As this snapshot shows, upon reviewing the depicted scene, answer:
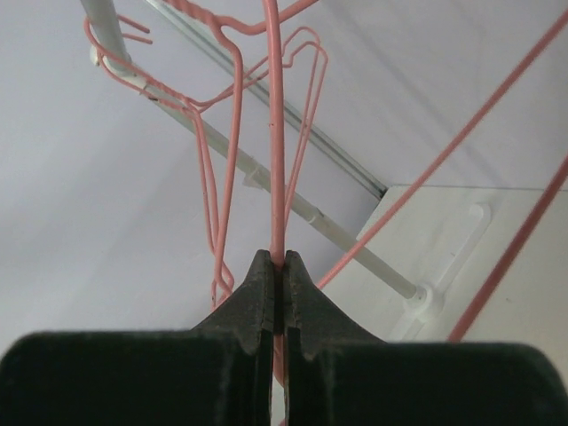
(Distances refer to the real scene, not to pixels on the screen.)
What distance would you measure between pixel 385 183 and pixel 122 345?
3.191 ft

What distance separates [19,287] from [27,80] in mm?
425

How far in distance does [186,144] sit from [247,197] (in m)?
0.184

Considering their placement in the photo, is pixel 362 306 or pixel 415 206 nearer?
pixel 362 306

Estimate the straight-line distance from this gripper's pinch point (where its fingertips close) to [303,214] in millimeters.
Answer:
356

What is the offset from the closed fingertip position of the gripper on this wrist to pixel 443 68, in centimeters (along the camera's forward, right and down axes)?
(32.2, 19.9, -19.6)

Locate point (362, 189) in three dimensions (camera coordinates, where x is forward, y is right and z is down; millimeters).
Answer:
(997, 204, -61)

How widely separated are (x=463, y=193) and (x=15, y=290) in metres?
0.918

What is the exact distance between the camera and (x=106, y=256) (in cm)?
83.8

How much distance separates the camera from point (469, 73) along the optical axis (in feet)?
1.479

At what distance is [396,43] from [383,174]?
1.492 ft

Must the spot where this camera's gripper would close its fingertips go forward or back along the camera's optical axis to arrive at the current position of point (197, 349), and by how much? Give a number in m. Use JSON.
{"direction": "back", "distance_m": 0.116}

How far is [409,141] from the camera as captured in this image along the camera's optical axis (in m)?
0.688

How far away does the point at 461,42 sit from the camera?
418mm

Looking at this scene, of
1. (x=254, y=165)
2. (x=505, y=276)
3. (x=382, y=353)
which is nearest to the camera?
(x=382, y=353)

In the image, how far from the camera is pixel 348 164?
0.959 m

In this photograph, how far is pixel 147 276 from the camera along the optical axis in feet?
2.847

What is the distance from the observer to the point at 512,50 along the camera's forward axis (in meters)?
0.386

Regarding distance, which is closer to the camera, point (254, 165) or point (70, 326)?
point (254, 165)

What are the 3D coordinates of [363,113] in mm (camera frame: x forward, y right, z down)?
(706, 146, -184)

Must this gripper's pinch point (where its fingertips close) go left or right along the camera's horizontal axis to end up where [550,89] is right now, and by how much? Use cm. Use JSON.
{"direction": "right", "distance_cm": 28.2}

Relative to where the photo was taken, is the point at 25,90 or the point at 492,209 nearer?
the point at 492,209

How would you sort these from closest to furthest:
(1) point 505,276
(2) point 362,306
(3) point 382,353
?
(3) point 382,353 < (1) point 505,276 < (2) point 362,306

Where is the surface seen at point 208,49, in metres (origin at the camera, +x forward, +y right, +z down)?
(0.833, -0.166, -0.358)

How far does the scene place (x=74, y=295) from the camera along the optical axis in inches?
32.61

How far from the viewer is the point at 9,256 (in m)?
0.785
